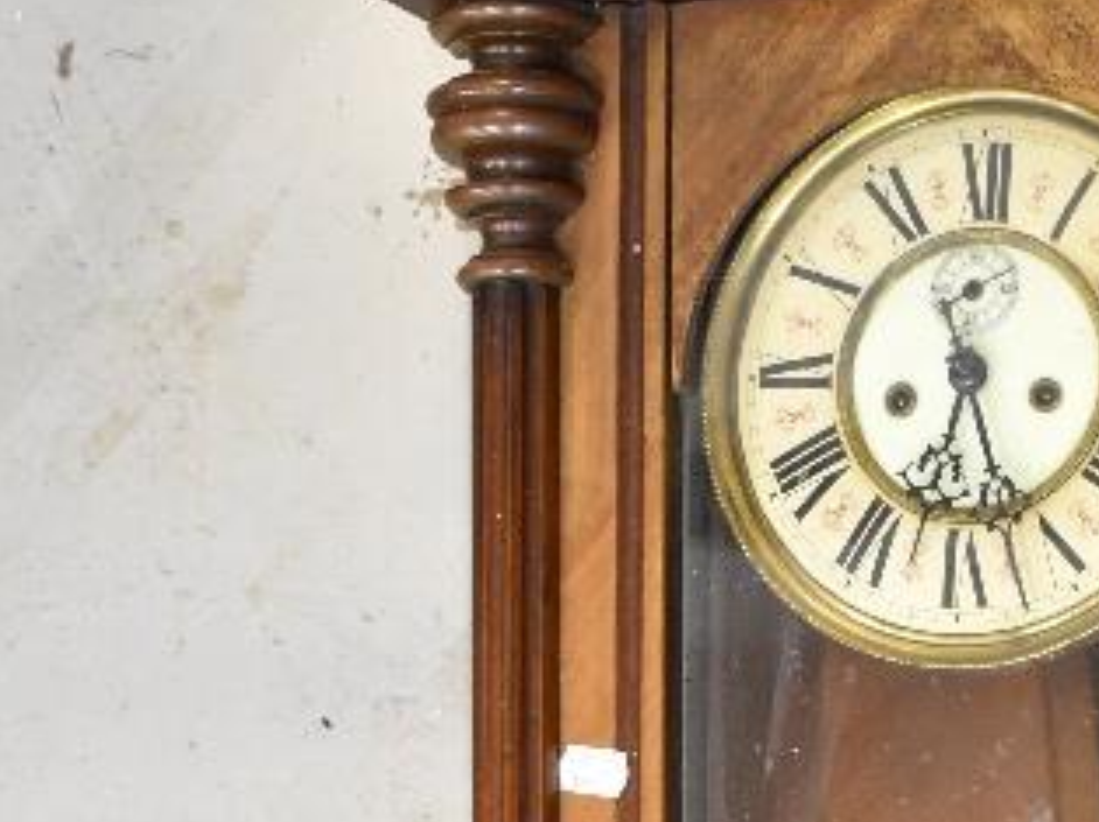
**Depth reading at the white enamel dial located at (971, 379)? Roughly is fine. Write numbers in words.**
One hundred ninety-three centimetres

